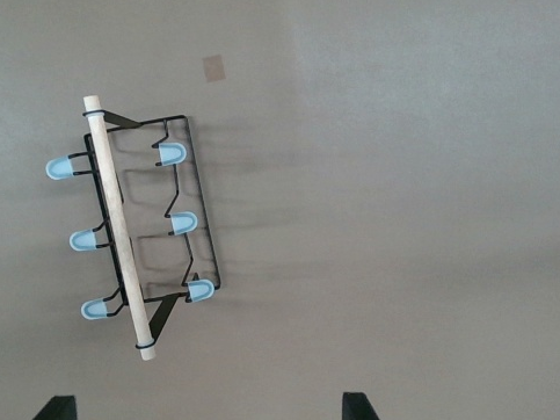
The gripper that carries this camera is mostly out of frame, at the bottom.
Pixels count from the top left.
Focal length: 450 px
Lining up with the black cup holder at [118, 221] — what's the left/right and up/down move for the gripper in centimetres?
About 10.0 centimetres left and 5.1 centimetres up.
What's the forward offset of the black cup holder at [118, 221] from the fingertips along the tool axis in centimetres?
Around 24.7 centimetres to go.
